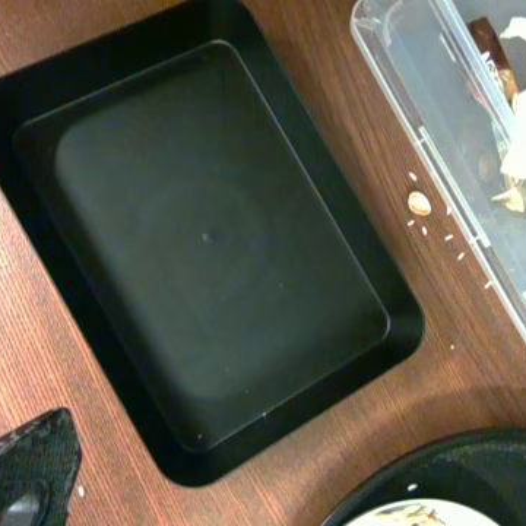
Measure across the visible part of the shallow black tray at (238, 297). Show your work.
Real size ≈ 28.1 cm
Edge pixels: (90, 42), (307, 419)
Size in the image = √((307 − 90)² + (419 − 42)²) = 435 px
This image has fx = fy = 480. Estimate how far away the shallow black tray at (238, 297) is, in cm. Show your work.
Depth = focal length × real size ÷ size in the image = 480 × 28.1 ÷ 435 = 31.0 cm
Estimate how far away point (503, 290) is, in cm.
36.7
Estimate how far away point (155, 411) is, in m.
0.308
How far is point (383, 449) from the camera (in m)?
0.337
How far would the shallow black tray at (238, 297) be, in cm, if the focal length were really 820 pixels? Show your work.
Depth = focal length × real size ÷ size in the image = 820 × 28.1 ÷ 435 = 53.0 cm
